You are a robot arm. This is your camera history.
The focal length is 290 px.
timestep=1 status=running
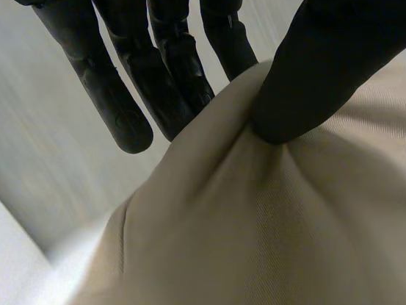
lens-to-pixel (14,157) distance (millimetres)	503
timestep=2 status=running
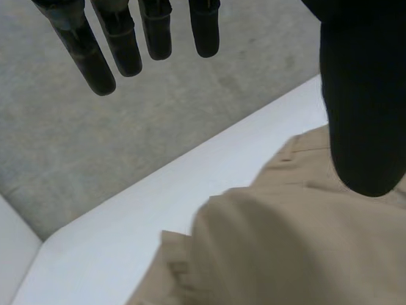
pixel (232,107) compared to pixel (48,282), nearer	pixel (48,282)
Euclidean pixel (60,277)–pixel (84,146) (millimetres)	294
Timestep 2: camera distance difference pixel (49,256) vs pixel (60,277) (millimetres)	84
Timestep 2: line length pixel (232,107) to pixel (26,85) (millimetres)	484
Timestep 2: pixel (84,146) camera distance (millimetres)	693
